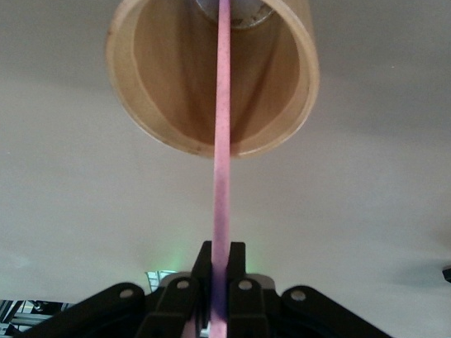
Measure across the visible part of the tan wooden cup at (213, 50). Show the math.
Real span ~ 7.2 cm
Edges: (106, 50), (315, 50)
Apparent span = 315 - 106 = 209 px
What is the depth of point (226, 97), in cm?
14.3
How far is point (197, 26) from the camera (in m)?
0.20
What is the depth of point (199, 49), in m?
0.19
